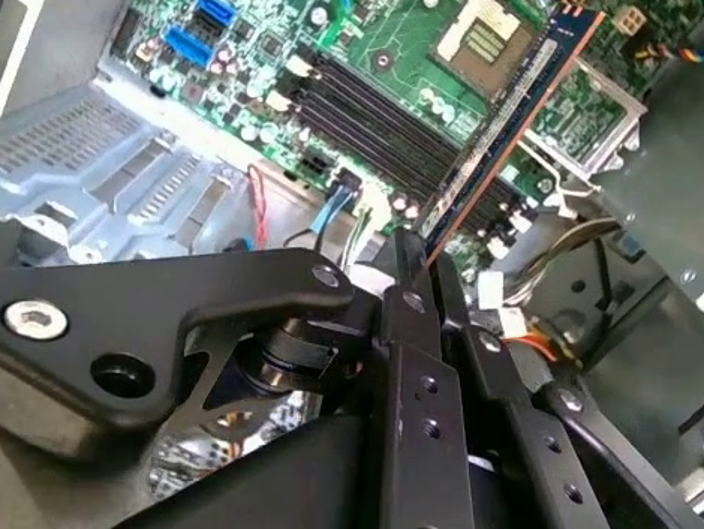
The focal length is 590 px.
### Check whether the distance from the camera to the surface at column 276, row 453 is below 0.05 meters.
Nope.

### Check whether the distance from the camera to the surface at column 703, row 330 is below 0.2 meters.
Nope.

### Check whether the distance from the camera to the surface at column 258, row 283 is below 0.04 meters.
Nope.

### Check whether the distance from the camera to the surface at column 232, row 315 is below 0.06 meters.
Nope.

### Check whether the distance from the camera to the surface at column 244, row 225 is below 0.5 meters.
Yep.

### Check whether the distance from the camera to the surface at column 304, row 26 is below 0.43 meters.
Yep.

